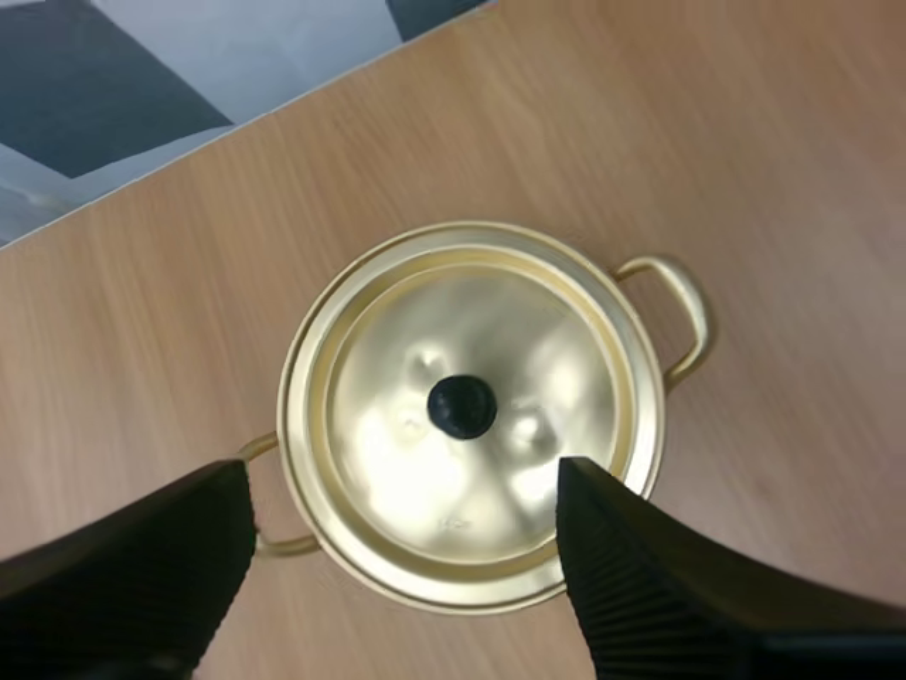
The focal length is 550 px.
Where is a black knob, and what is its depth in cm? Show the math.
Pixel: (460, 400)
Endpoints: (428, 408), (496, 408)
Size in the image = 496 - 428 = 68 px
Physical size ~ 2.9 cm
Depth = focal length * physical size / size in the image = 550 * 2.9 / 68 = 23.5 cm
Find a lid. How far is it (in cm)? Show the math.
Pixel: (473, 354)
Endpoints: (336, 560), (595, 268)
Size in the image = sqrt((595 - 336)**2 + (560 - 268)**2) = 390 px
Physical size ~ 17.4 cm
Depth = focal length * physical size / size in the image = 550 * 17.4 / 390 = 24.5 cm
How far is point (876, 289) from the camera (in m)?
0.29
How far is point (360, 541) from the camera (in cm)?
24.4
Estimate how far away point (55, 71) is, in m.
0.35
